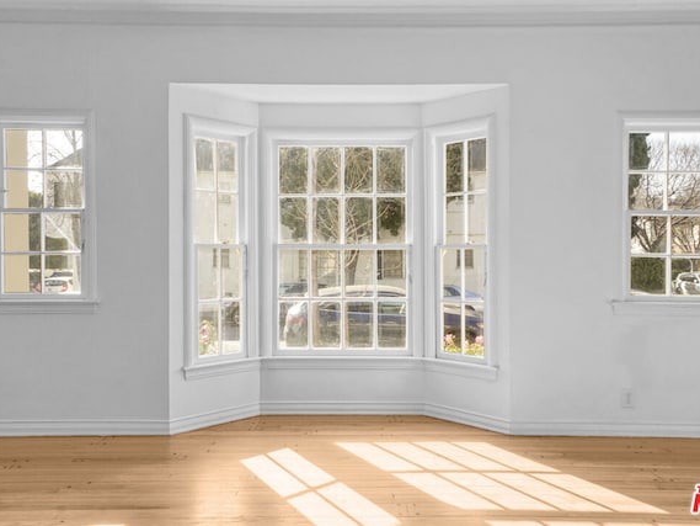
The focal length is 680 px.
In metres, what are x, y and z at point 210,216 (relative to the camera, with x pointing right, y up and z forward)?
(-1.06, 0.36, 5.19)

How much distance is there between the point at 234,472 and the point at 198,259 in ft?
5.66

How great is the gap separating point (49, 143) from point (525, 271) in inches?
139

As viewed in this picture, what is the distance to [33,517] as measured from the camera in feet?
11.0

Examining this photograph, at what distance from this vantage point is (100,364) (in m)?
4.83

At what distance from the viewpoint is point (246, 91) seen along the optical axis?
16.5ft

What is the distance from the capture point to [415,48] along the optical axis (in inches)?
190

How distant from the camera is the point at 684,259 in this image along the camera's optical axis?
15.9ft

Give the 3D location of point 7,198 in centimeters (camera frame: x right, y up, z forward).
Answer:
(-244, 46, 486)

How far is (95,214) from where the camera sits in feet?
15.7

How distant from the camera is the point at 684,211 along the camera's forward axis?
4.79 meters

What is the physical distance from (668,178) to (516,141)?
1136 millimetres

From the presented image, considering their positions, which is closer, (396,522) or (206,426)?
(396,522)

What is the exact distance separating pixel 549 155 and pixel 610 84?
2.16 ft

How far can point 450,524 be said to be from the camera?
3253 millimetres

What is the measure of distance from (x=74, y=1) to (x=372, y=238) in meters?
2.74

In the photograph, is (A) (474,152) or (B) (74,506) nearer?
(B) (74,506)

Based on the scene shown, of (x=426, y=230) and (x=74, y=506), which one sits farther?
(x=426, y=230)

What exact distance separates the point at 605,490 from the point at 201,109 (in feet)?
12.1

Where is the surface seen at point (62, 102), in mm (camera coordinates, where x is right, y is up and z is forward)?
(-2016, 1121, 4774)

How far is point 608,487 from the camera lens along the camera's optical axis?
3734mm
